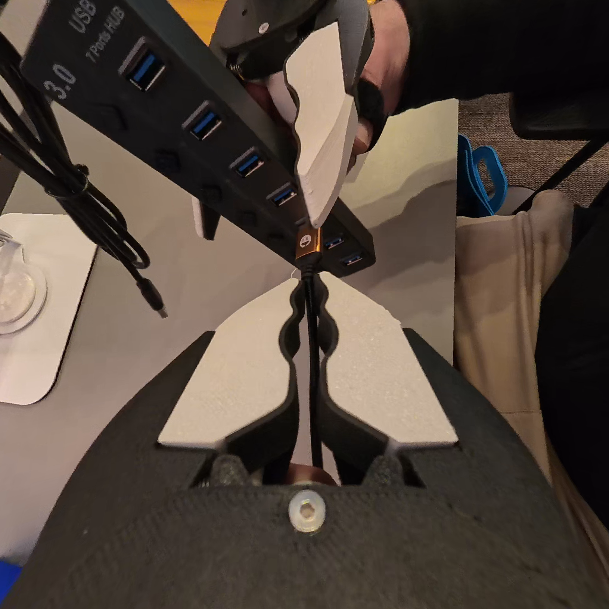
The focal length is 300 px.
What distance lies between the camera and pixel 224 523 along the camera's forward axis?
0.158 feet

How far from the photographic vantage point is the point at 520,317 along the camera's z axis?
27.4 cm

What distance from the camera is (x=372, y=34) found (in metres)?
0.134

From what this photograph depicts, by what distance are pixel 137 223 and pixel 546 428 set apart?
1.550 feet

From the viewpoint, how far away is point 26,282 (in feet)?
1.182

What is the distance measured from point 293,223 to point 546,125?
0.252 m

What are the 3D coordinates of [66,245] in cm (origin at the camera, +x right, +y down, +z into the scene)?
(-29.1, -7.3, 37.5)

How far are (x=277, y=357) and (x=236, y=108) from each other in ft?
0.299

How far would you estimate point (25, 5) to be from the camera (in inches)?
20.88

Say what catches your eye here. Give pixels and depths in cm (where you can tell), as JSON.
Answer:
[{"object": "limp cable", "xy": [313, 370]}, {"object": "yellow plastic bin", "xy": [191, 6], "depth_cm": 31.6}]

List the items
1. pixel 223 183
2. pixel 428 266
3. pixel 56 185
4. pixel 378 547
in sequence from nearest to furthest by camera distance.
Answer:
pixel 378 547, pixel 56 185, pixel 223 183, pixel 428 266

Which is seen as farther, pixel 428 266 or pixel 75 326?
pixel 75 326

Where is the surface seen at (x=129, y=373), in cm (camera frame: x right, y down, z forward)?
(-18.4, 7.3, 32.3)

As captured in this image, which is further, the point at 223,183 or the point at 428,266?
the point at 428,266

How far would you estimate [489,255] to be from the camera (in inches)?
12.26

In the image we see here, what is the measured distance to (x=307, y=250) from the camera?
139mm

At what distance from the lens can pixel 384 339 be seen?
0.296ft
